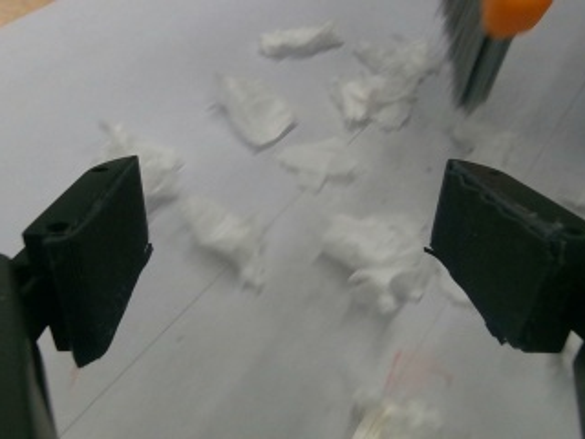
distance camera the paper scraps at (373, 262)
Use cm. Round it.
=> 18 cm
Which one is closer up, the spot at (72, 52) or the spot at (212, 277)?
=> the spot at (212, 277)
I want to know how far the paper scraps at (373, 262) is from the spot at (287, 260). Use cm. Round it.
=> 4 cm
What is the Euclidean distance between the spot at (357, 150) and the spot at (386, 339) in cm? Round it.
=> 11 cm
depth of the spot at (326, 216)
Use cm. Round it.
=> 21 cm
